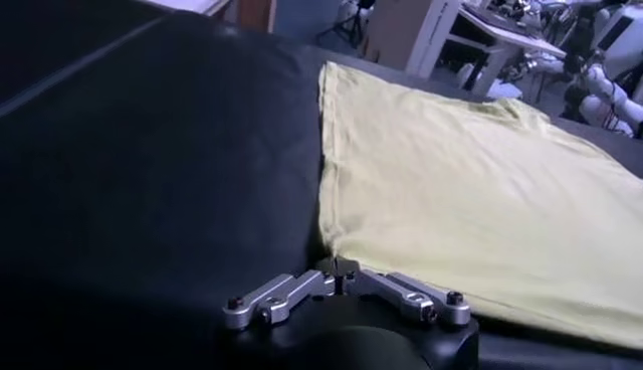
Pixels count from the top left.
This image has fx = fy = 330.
Q: Could you estimate how far the spot at x=97, y=101 is from the camera? (in cm) Answer in a sentence.
A: It's about 35.7 centimetres away.
Q: Depth ordering question: the spot at x=239, y=26 in front of the cloth near x=452, y=190 relative to the camera? True or false?
A: false
Q: In terms of distance to the camera, which is greater: the spot at x=563, y=236 or the spot at x=264, y=19? Answer in a sentence.
A: The spot at x=264, y=19 is the more distant one.
Q: which one closer to camera, the spot at x=485, y=328 or the spot at x=618, y=307? Tell me briefly.
A: Should be the spot at x=485, y=328.
Q: What's the camera's distance to the spot at x=625, y=274? (in cm) Tell me briefly.
A: Somewhere near 36.6 centimetres.
Q: Straight-line distance, the cloth near x=452, y=190 to the spot at x=264, y=19? (in cm) Tell me briefly.
A: Straight line: 94.7 centimetres.
Q: Kindly provide the distance between the spot at x=563, y=236 and the spot at x=97, y=101. (in cm) Tell me briefly.
A: Close to 55.6 centimetres.
